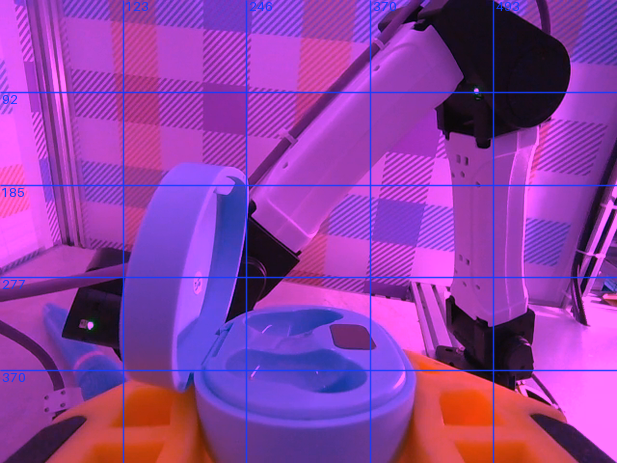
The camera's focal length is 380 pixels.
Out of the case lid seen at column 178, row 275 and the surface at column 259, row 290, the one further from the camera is the surface at column 259, row 290.
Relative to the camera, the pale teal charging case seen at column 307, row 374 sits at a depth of 74 mm.
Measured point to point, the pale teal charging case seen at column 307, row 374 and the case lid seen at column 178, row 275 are 32 mm apart.
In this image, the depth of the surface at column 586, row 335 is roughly 640 mm.
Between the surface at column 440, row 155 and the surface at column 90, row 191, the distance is 717 mm.
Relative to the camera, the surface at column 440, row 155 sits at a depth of 680 mm.
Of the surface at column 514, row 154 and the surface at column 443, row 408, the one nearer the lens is the surface at column 443, row 408.
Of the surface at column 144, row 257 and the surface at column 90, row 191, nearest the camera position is the surface at column 144, row 257.
